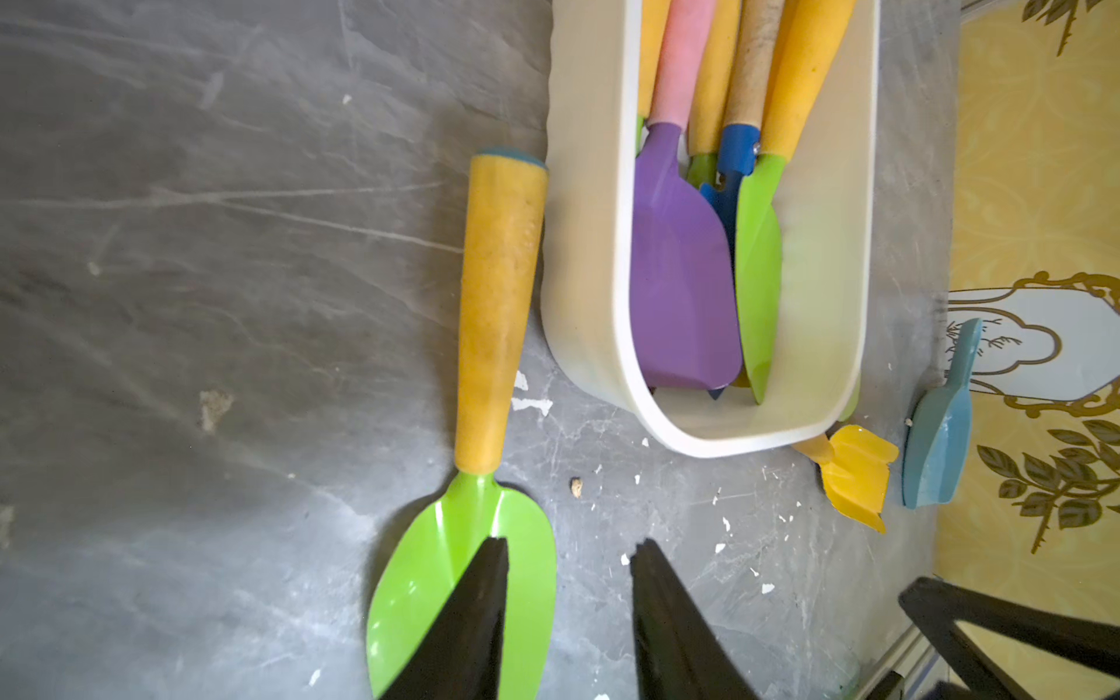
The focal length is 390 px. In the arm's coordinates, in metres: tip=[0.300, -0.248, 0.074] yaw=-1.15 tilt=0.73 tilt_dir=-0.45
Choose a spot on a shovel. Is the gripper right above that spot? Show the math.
Shovel: at (480, 511)
Spot straight below the gripper: (475, 487)
Gap right in the image ≈ 0.003 m
Gap up in the image ≈ -0.010 m
Image right, in the arm's axes = (cos(yaw), sin(yaw)) = (cos(-1.15), sin(-1.15)) = (0.408, -0.913)
Image up, in the arm's axes = (-sin(yaw), cos(yaw)) = (0.913, 0.408)
Move = gap right * image right + gap up * image up = 0.003 * (0.408, -0.913) + (-0.010) * (0.913, 0.408) = (-0.008, -0.007) m
Target = tip + move = (0.300, -0.248) + (-0.008, -0.007) = (0.292, -0.255) m
Distance to move = sqrt((-0.008)^2 + (-0.007)^2) = 0.011 m
Lined up (within 0.02 m)? 0.011 < 0.02, so yes
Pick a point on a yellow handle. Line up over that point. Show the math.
Yellow handle: at (507, 176)
Spot straight below the gripper: (475, 487)
Gap right in the image ≈ 0.001 m
Gap up in the image ≈ 0.095 m
Image right, in the arm's axes = (cos(yaw), sin(yaw)) = (cos(-1.15), sin(-1.15)) = (0.408, -0.913)
Image up, in the arm's axes = (-sin(yaw), cos(yaw)) = (0.913, 0.408)
Move = gap right * image right + gap up * image up = 0.001 * (0.408, -0.913) + 0.095 * (0.913, 0.408) = (0.087, 0.038) m
Target = tip + move = (0.300, -0.248) + (0.087, 0.038) = (0.387, -0.210) m
Distance to move = sqrt(0.087^2 + 0.038^2) = 0.095 m
Lined up before moving (within 0.02 m)? 0.095 >= 0.02, so no
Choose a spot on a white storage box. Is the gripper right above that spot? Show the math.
White storage box: at (822, 202)
Spot straight below the gripper: (475, 487)
Gap right in the image ≈ 0.181 m
Gap up in the image ≈ 0.115 m
Image right, in the arm's axes = (cos(yaw), sin(yaw)) = (cos(-1.15), sin(-1.15)) = (0.408, -0.913)
Image up, in the arm's axes = (-sin(yaw), cos(yaw)) = (0.913, 0.408)
Move = gap right * image right + gap up * image up = 0.181 * (0.408, -0.913) + 0.115 * (0.913, 0.408) = (0.179, -0.118) m
Target = tip + move = (0.300, -0.248) + (0.179, -0.118) = (0.479, -0.366) m
Distance to move = sqrt(0.179^2 + (-0.118)^2) = 0.214 m
Lined up (within 0.02 m)? 0.214 >= 0.02, so no
